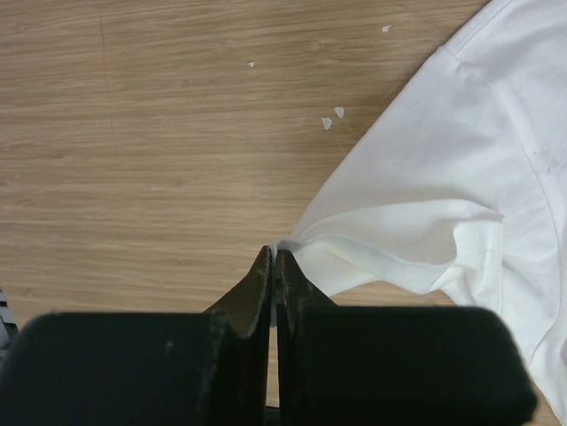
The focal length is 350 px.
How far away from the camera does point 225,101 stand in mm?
228

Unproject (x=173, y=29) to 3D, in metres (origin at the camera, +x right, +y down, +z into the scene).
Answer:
(-0.070, -0.117, 0.218)

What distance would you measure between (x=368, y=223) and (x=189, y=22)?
168mm

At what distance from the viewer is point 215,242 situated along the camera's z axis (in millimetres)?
270

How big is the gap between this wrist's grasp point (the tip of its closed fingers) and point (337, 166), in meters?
0.101

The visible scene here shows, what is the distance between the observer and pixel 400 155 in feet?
0.692

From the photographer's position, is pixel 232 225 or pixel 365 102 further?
pixel 232 225

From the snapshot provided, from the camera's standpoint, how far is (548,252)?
0.716ft

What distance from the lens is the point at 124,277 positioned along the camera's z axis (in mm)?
303

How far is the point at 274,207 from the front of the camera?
0.249 metres

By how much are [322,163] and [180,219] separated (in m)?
0.118

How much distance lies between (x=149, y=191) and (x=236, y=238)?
7.6 cm

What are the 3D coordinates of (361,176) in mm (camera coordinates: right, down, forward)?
(48, -24, 214)

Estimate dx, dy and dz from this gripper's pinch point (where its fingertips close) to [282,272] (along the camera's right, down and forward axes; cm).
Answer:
(0.3, 0.1, -3.5)

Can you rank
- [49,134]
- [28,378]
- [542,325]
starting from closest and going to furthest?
[28,378] < [542,325] < [49,134]

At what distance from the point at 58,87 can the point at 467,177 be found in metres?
0.287

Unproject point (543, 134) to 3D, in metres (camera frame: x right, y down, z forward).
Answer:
(0.147, -0.046, 0.195)

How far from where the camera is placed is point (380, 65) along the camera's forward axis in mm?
202

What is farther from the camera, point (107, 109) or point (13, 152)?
point (13, 152)

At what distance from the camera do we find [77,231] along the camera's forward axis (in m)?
0.294

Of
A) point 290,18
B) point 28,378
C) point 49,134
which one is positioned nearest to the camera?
point 28,378

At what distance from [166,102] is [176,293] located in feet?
0.513

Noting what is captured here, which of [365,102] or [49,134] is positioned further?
[49,134]

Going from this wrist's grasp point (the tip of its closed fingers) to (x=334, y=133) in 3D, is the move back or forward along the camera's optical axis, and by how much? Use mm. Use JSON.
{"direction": "forward", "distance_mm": 72}

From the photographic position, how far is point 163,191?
263 mm

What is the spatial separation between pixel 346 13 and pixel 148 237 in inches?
8.44

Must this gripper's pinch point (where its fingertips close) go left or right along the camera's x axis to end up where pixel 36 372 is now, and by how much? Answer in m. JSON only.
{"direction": "left", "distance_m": 0.018}
